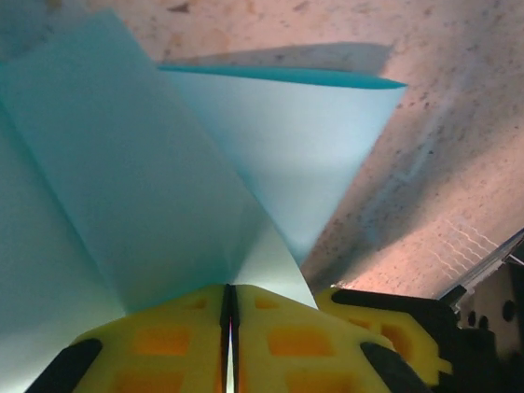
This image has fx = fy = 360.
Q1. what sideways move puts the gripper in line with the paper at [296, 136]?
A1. right 0.5 in

